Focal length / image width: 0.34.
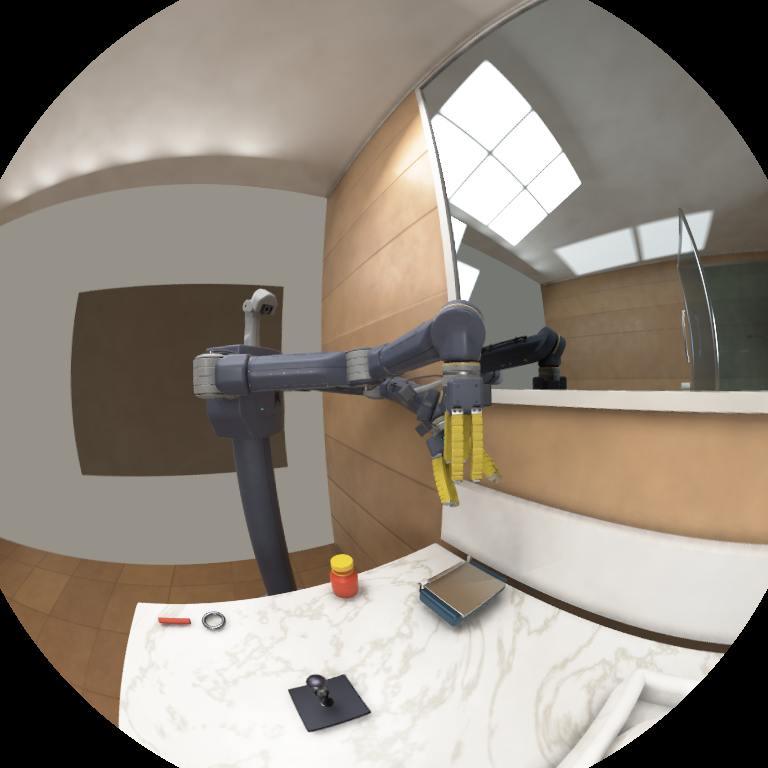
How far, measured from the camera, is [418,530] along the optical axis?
838 millimetres

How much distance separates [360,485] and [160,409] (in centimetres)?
324.1

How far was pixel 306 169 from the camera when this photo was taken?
4.293 ft

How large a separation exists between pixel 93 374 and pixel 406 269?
4.314 metres

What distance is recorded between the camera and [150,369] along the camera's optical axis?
256.2cm

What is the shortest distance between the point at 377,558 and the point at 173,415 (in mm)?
3294

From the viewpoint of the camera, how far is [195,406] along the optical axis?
2923 mm

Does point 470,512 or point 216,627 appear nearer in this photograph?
point 216,627

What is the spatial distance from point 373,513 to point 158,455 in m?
3.422

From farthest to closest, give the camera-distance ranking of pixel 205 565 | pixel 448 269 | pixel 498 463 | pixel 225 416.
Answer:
pixel 205 565, pixel 225 416, pixel 448 269, pixel 498 463

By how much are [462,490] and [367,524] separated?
78.0cm

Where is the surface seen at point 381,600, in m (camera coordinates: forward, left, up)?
(0.435, 0.005, -0.471)

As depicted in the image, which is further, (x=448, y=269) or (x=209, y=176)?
(x=209, y=176)

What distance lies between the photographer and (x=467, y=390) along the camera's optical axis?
374 mm

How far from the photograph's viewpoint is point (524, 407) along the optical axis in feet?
1.672

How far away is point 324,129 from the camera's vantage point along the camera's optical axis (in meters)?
0.969

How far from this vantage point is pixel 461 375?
1.276 feet

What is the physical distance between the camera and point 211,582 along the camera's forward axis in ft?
3.501

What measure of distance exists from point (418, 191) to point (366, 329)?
24.31 inches

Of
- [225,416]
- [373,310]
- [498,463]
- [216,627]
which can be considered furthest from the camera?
[373,310]

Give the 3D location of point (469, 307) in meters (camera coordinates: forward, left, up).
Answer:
(0.384, -0.134, 0.120)

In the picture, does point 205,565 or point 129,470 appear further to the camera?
point 129,470

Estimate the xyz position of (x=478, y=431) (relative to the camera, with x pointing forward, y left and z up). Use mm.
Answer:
(366, -139, -70)
